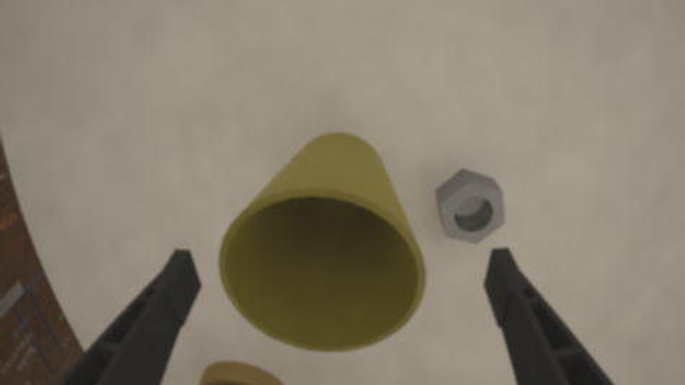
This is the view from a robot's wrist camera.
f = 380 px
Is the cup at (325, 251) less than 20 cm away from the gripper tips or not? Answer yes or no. yes
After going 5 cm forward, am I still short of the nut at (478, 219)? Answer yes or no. yes
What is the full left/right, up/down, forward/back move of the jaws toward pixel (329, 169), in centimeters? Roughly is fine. 0 to the left, 2 up, 4 forward
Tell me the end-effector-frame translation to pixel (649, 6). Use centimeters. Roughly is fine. 19 to the right, 10 up, 12 forward
